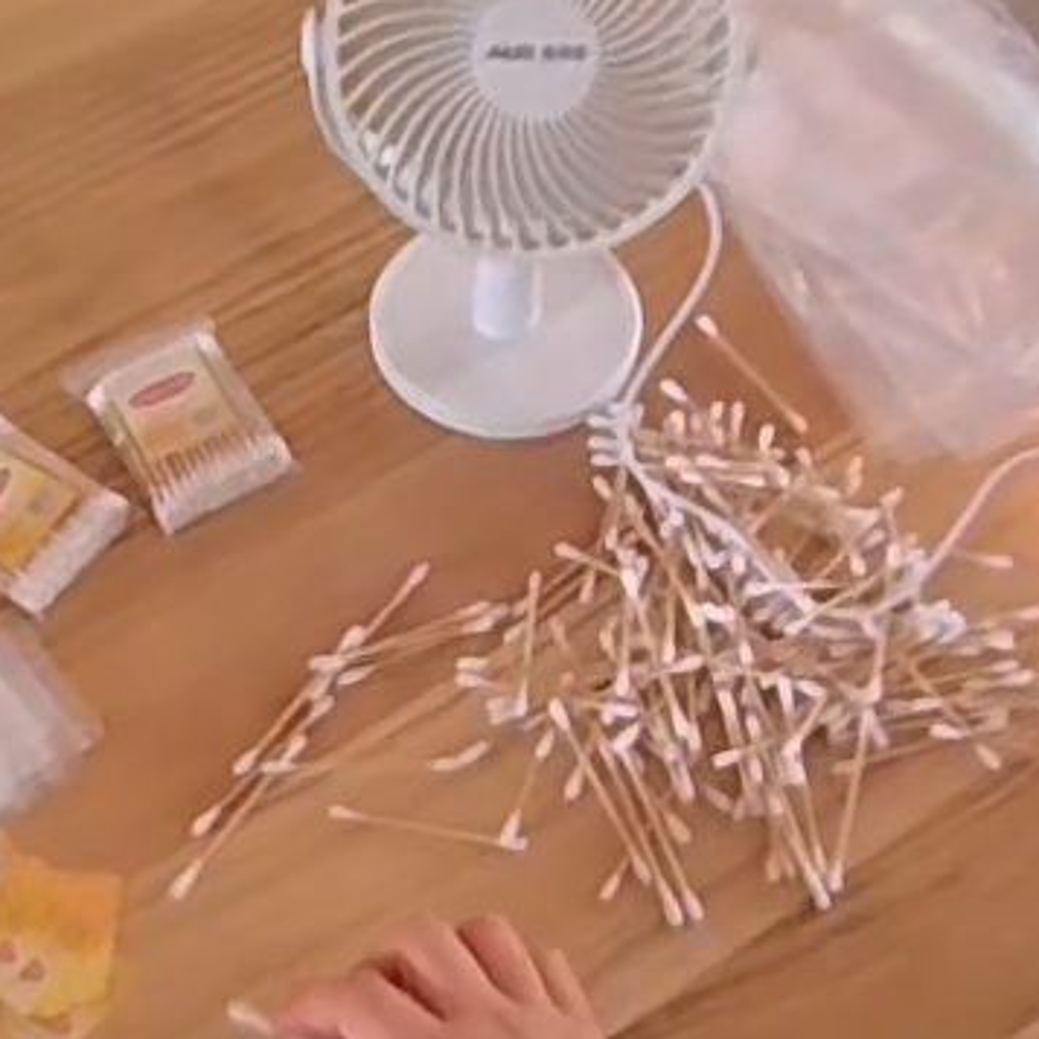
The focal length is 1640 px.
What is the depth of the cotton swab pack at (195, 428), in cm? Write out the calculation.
Opposite edges: (127, 344), (231, 507)
True size ≈ 7.9 cm
Apparent size = √((231 − 127)² + (507 − 344)²) = 193 px
Distance from the camera = focal length × true size / apparent size = 1640 × 7.9 / 193 = 67.1 cm
